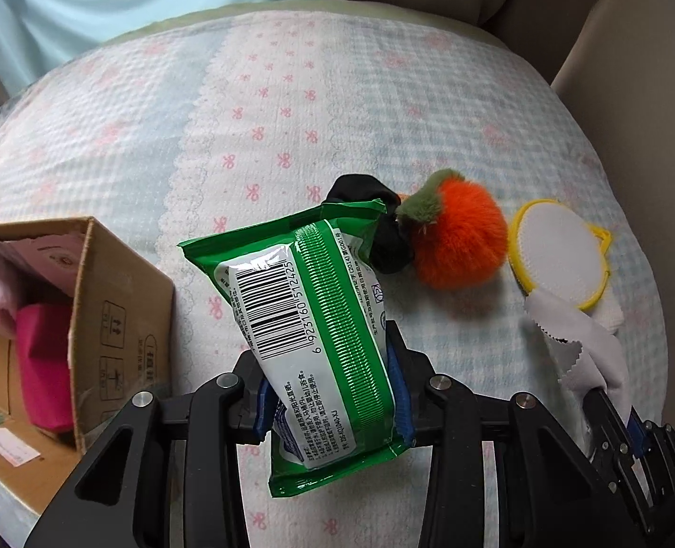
How far is the open cardboard box located at column 113, row 314 to the spot at pixel column 198, row 184 (mm)?
~138 mm
Of the two, the spot at pixel column 510, row 437 and the open cardboard box located at column 113, row 314, which one is farther back?
the open cardboard box located at column 113, row 314
Which is nearer to the camera, would you say: the spot at pixel column 130, row 268 or the spot at pixel column 450, row 389?
the spot at pixel column 450, row 389
How distant is the spot at pixel column 450, row 389 from the spot at pixel column 429, row 343 (mm)?
~106 mm
Can you tell how far the spot at pixel column 379, row 107 is from the camera (mm)?
~249 mm
For this image, determine the depth of the spot at pixel column 236, row 155. Answer in mm.
~222 mm
From this vantage point, how far off is the spot at pixel column 429, row 343 (mm)?
~181 mm
